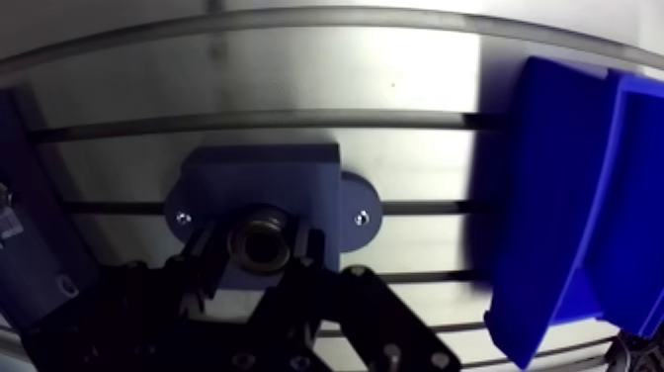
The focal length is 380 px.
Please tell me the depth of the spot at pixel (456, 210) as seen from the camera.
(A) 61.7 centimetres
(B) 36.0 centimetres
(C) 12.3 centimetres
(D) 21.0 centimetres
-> D
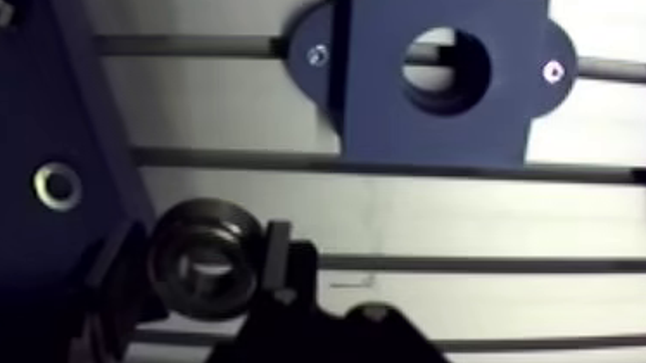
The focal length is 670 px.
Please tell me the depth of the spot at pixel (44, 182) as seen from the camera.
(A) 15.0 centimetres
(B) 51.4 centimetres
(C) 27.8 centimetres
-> C
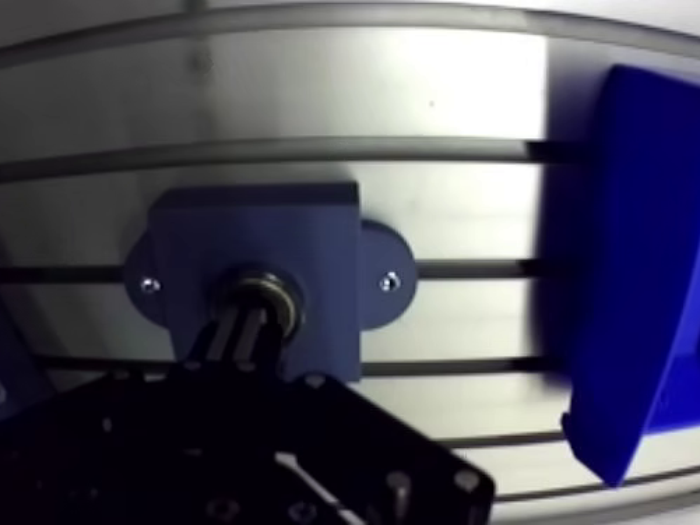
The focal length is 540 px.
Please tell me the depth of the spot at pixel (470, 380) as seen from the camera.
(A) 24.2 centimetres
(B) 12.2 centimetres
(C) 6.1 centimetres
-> A
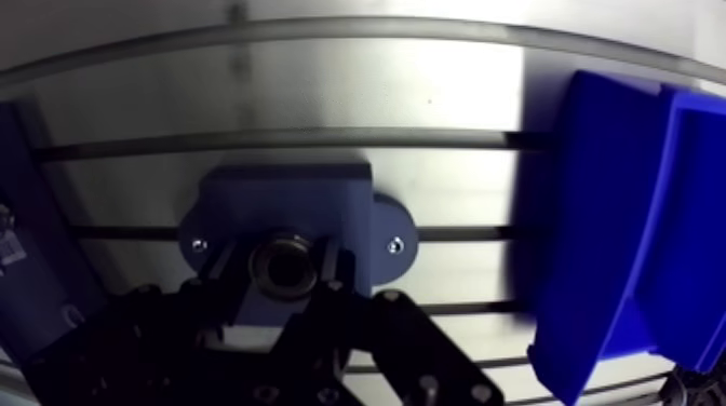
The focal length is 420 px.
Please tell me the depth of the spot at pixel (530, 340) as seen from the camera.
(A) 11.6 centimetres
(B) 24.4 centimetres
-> B
